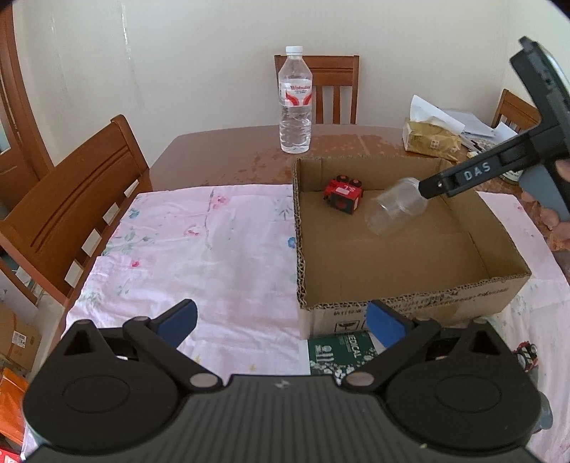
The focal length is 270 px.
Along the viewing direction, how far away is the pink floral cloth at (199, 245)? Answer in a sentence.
I'd estimate 34.0 cm.

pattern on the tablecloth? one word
Floral

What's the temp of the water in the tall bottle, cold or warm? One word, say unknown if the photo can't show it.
Unknown

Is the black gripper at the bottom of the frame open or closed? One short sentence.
The gripper is open.

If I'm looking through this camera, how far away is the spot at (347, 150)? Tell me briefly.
52.7 cm from the camera.

